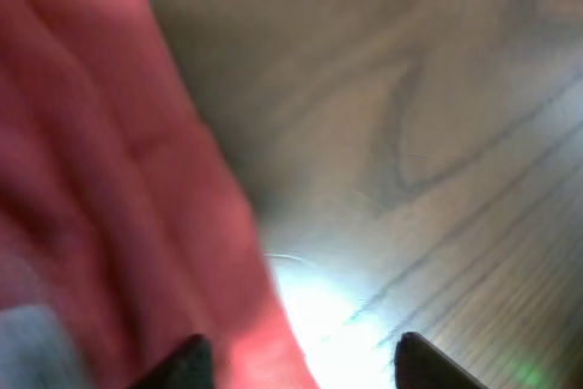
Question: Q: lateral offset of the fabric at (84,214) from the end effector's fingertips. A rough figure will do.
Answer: From here, 7 cm to the left.

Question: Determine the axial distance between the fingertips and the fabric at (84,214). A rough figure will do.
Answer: Approx. 4 cm.

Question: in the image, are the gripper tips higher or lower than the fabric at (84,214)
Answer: The gripper tips are lower in the image.

